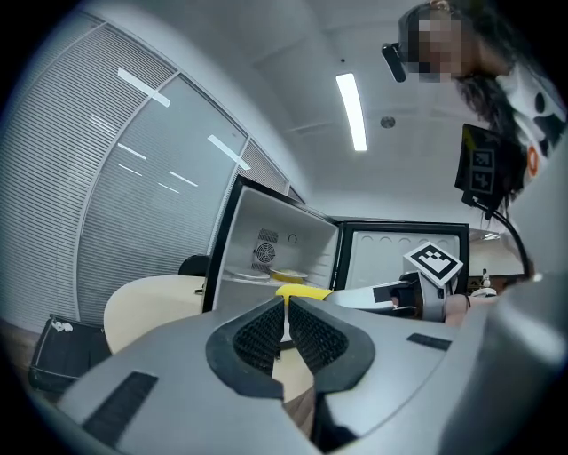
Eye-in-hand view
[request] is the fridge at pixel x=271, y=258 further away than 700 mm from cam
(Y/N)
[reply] N.
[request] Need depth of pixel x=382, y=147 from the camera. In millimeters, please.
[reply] 2053 mm.
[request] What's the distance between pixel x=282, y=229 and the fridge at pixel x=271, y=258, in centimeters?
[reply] 13.6 cm.
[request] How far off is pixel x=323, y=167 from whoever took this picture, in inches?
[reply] 123.5 in.
